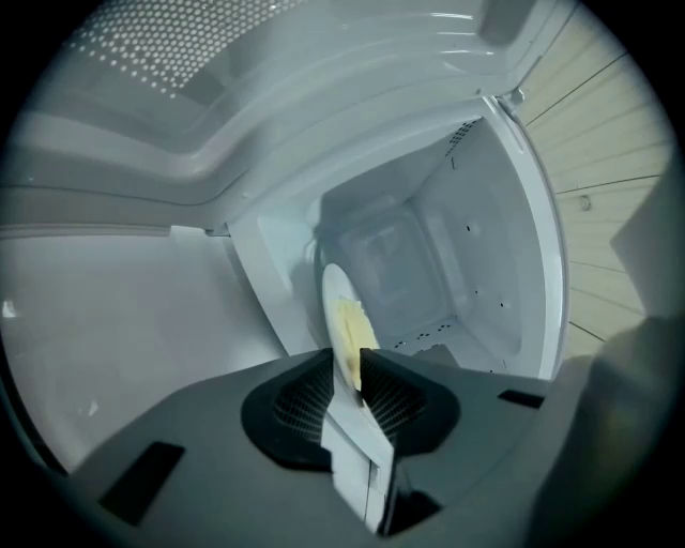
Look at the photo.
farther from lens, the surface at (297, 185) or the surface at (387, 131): surface at (297, 185)
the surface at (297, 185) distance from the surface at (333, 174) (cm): 2.4
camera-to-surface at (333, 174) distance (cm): 9.5
